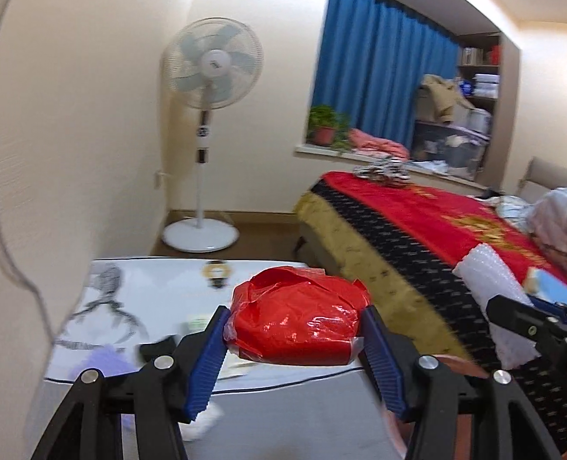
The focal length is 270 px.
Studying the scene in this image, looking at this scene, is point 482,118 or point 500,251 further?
point 482,118

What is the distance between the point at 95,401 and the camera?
0.05 metres

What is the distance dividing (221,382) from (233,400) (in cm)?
3.3

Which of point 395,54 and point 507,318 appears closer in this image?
point 507,318

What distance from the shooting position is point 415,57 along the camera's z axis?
200.3 cm

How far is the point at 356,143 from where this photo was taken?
1.85 m

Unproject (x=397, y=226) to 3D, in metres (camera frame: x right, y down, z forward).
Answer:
(0.291, -0.012, 0.643)

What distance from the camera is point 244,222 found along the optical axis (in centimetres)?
163.3

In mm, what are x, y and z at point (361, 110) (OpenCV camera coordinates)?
(682, -1079, 2155)

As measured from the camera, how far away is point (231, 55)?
0.97 meters

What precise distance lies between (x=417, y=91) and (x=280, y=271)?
2.75 metres

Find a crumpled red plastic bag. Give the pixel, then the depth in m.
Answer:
(298, 318), 0.107 m

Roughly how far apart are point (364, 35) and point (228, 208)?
6.357 feet

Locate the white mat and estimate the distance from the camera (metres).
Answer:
(158,281), 0.480 metres

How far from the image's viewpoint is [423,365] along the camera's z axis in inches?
2.69

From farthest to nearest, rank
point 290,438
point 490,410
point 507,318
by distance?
point 290,438
point 507,318
point 490,410

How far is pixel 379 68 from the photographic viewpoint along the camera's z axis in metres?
2.00

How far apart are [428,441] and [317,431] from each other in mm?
287

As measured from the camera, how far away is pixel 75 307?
36.9 centimetres
